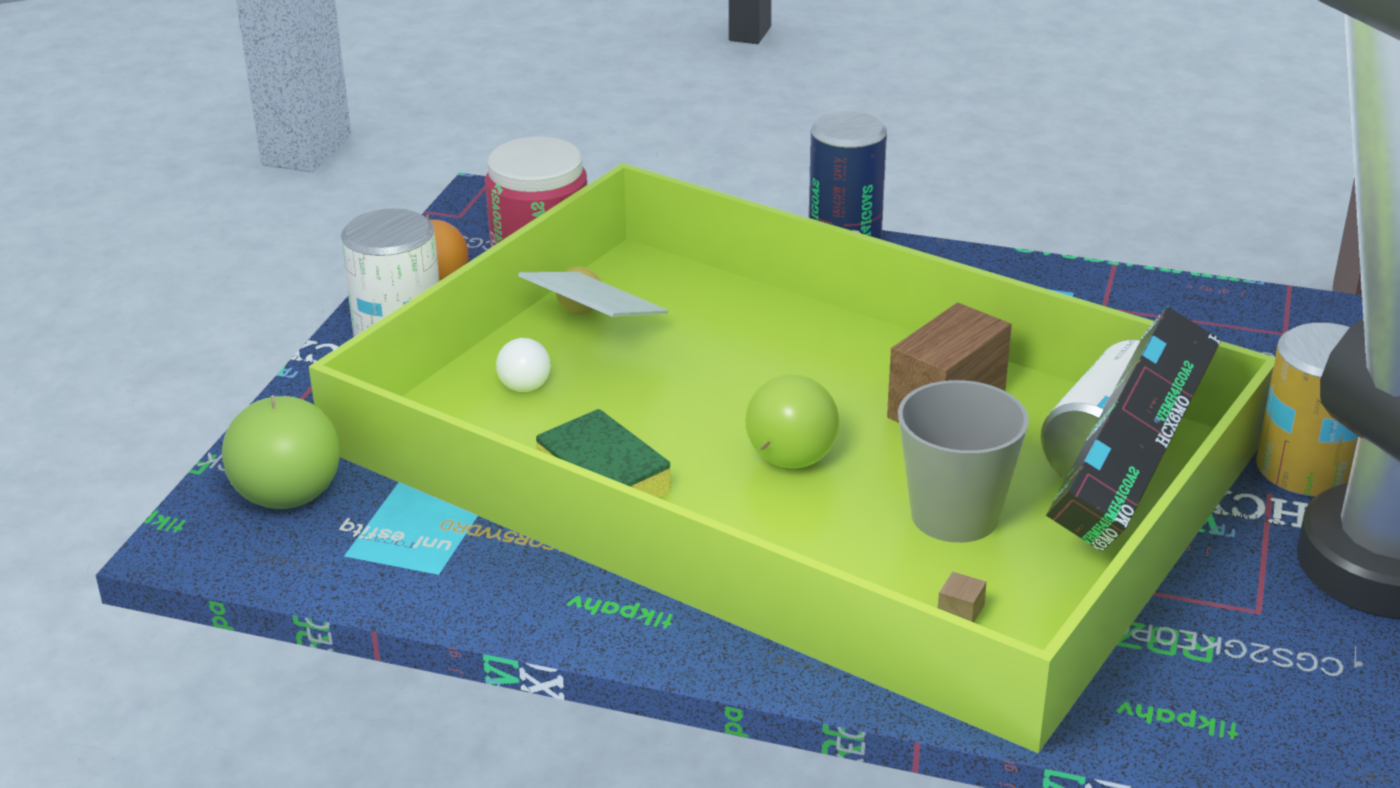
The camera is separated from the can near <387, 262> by one hundred forty-nine centimetres.
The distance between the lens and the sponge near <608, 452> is one hundred thirty-eight centimetres.
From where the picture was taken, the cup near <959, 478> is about one hundred thirty centimetres away.
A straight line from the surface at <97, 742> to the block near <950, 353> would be one hundred forty-five centimetres long.
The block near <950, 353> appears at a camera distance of one hundred forty-two centimetres.
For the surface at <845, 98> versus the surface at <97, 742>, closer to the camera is the surface at <97, 742>.
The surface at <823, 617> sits one hundred twenty-two centimetres from the camera.
